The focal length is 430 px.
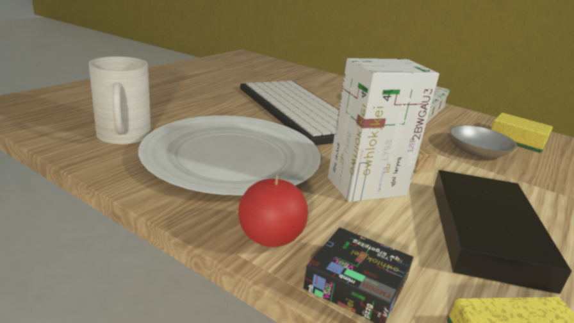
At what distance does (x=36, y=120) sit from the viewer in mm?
680

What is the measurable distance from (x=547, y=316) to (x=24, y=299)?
4.028 feet

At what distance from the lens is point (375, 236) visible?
1.605ft

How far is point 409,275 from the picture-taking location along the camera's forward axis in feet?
1.429

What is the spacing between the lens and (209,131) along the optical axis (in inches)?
27.24

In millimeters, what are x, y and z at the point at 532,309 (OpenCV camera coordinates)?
(211, 128, 368)

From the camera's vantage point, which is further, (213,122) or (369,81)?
(213,122)

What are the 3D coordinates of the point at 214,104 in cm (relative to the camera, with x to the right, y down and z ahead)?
(-14.0, -11.1, 82.9)

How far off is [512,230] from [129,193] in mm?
444

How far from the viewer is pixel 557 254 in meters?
0.439

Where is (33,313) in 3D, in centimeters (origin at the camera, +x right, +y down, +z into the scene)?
(-65.3, 39.2, 110.2)

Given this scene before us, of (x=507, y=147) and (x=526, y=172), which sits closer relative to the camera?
(x=526, y=172)

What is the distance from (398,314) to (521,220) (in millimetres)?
211

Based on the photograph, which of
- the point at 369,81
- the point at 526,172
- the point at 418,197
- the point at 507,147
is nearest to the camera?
the point at 369,81

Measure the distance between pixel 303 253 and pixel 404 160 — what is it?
0.194m

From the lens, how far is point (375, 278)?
38.2cm

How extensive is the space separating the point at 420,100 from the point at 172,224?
323 mm

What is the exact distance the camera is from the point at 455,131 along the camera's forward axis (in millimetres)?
768

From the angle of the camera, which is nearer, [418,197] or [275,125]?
[418,197]

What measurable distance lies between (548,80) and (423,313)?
2488 mm

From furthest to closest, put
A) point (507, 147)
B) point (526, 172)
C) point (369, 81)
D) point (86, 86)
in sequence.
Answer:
point (86, 86) → point (507, 147) → point (526, 172) → point (369, 81)

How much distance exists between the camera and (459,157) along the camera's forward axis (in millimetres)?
715

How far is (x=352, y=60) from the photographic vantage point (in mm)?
519
